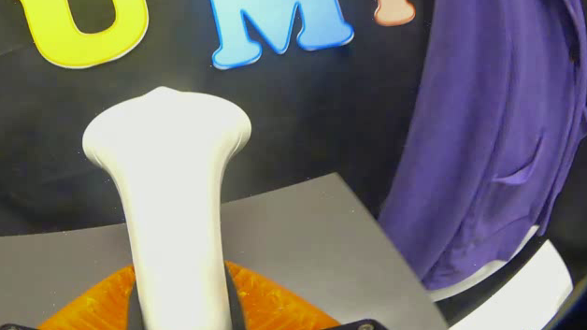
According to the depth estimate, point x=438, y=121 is 27.0 centimetres from the camera.
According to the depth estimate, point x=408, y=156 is 31.3 centimetres from the camera.
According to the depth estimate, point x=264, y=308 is 10.6 centimetres from the camera.
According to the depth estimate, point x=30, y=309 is 17.6 centimetres from the camera.
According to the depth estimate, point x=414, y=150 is 30.3 centimetres from the camera.
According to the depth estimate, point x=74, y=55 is 49.0 centimetres from the camera.
